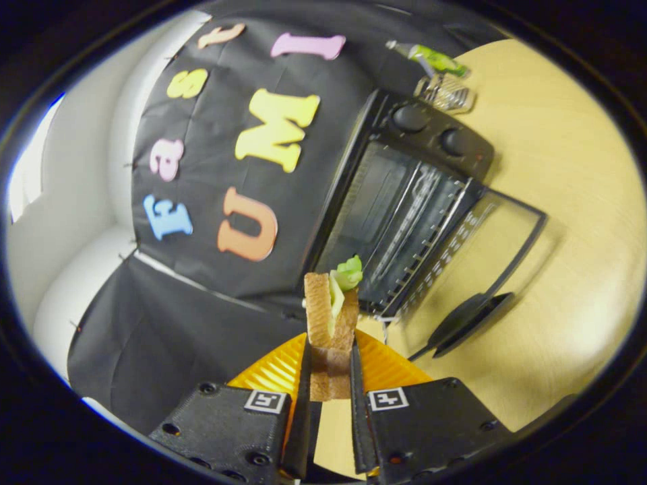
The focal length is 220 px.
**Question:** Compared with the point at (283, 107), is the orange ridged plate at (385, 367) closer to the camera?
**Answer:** yes

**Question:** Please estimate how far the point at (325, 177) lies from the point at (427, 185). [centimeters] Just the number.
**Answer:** 54.7

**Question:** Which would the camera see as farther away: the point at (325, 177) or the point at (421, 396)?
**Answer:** point at (325, 177)

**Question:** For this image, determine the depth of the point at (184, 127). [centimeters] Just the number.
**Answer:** 76.3

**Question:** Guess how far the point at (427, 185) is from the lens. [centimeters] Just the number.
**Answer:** 24.2

